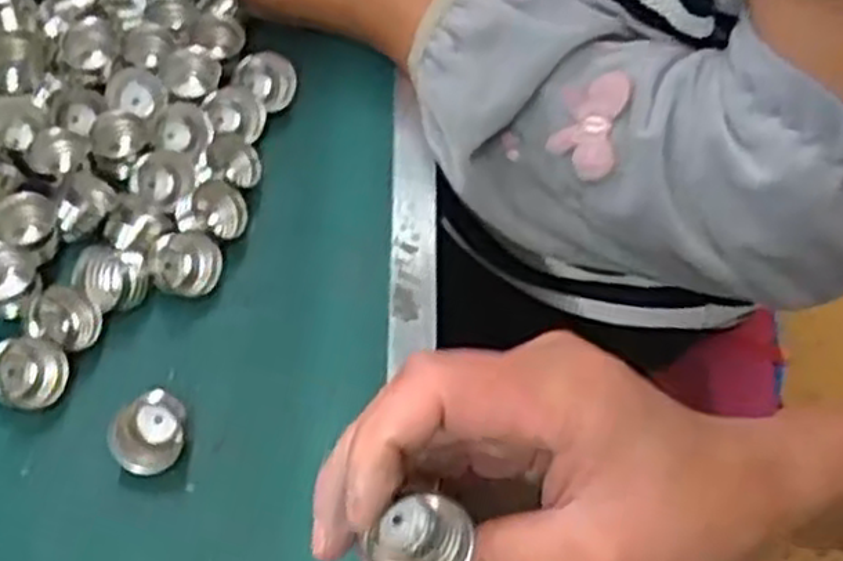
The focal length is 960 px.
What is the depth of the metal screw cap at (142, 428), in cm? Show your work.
Endpoints: (151, 389), (151, 477)
True size ≈ 3.3 cm
Size in pixels = 477 - 389 = 88 px
Distance from the camera = focal length × true size / size in pixels = 960 × 3.3 / 88 = 36.0 cm
